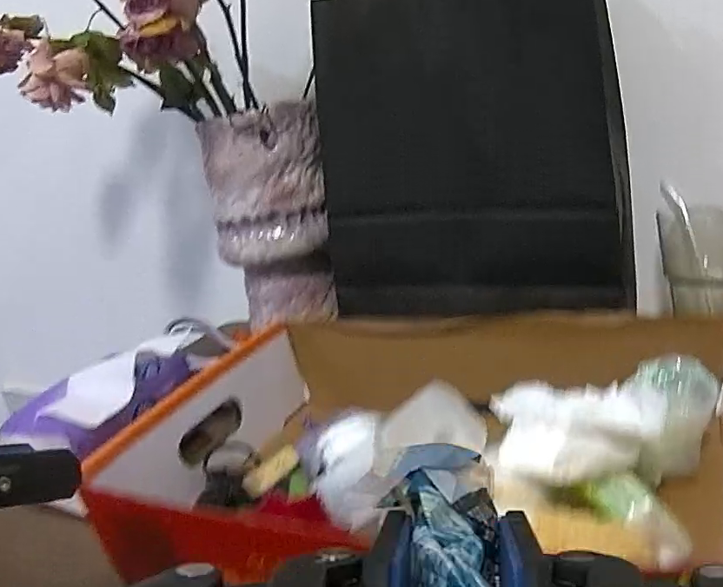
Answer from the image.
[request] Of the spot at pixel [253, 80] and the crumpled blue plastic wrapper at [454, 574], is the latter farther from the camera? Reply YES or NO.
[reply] NO
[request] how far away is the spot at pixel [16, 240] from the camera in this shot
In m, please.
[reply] About 1.064 metres.
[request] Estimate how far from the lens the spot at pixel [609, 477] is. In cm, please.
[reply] It's 26.0 centimetres away.
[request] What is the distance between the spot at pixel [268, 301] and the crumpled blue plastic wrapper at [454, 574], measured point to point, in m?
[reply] About 0.552 metres.
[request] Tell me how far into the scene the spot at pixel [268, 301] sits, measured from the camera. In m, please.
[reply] Estimated at 0.651 metres.
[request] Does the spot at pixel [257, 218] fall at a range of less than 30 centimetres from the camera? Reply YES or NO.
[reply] NO
